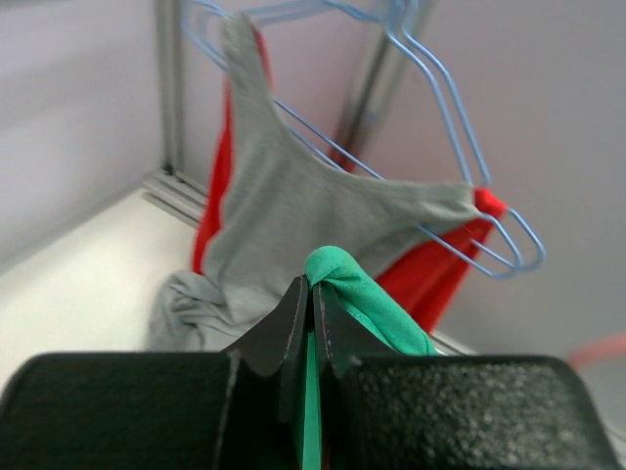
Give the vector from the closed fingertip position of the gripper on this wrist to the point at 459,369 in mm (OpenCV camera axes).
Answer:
(14, -6, -116)

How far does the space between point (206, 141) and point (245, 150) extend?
312mm

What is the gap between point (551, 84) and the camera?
0.384 metres

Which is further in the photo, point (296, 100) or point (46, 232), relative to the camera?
point (46, 232)

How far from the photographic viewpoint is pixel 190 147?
0.716 meters

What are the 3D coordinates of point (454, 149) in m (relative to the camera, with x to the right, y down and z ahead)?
(0.169, -0.111, 0.464)

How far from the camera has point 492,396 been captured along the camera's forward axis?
3.2 cm

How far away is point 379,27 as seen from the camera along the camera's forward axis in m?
0.326

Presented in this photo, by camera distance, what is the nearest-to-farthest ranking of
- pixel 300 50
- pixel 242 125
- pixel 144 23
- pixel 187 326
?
pixel 242 125 → pixel 300 50 → pixel 187 326 → pixel 144 23

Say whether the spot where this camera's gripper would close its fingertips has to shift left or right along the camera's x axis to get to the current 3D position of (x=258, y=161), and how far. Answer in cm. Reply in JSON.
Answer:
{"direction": "left", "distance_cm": 5.7}

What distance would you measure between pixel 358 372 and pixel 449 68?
45.6 centimetres

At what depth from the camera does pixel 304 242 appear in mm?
435

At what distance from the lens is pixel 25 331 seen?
480mm

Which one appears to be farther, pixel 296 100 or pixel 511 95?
pixel 296 100

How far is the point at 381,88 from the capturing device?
361 millimetres

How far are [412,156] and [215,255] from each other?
0.934ft

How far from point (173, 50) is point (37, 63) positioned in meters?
0.200

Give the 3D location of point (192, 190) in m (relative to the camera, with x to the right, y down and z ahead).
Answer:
(-0.214, -0.088, 0.666)

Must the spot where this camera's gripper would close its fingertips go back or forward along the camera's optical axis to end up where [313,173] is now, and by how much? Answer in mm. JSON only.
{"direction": "forward", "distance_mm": 223}

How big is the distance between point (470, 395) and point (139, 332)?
55.3 centimetres

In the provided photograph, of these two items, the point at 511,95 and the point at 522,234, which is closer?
the point at 511,95

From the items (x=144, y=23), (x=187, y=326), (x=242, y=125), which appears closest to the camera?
(x=242, y=125)

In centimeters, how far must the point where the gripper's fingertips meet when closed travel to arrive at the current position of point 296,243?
29.0

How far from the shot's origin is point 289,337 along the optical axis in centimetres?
8.8

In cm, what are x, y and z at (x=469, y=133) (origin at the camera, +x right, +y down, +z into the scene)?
(18.1, -12.6, 44.9)

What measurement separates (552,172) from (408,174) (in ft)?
0.551

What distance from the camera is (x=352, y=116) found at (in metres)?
0.389
